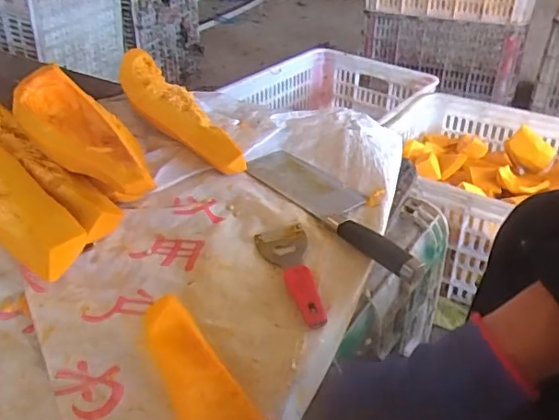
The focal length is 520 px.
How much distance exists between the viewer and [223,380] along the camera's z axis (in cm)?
43.0

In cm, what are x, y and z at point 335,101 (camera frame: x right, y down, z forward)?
(15.9, -30.7, 148.5)

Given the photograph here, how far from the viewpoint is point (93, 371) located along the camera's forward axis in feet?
1.525

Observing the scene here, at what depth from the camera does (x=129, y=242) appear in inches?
23.97

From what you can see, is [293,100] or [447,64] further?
[447,64]

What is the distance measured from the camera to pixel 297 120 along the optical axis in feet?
2.772

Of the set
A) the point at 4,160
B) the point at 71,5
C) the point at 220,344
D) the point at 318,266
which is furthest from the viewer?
the point at 71,5

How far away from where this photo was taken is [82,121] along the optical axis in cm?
73.9

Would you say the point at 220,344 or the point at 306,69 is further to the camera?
the point at 306,69

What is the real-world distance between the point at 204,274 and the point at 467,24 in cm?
159.4

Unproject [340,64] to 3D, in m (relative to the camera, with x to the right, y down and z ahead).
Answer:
(0.166, -0.396, 1.432)

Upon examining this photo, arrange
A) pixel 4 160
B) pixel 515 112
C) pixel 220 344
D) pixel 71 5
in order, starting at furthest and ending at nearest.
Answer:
pixel 71 5
pixel 515 112
pixel 4 160
pixel 220 344

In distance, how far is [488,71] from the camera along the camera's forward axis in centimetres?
178.1

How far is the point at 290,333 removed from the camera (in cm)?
51.2

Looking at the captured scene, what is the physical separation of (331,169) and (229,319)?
32.0cm

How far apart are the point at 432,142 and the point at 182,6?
1.123 m

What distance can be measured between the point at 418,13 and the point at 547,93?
50.5 centimetres

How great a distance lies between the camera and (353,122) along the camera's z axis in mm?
821

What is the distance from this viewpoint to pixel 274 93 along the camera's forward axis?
1.355 m

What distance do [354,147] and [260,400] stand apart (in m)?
0.437

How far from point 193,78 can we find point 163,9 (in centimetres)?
31.7

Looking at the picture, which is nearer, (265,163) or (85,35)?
(265,163)

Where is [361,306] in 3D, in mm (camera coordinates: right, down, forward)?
(91, 107, 581)
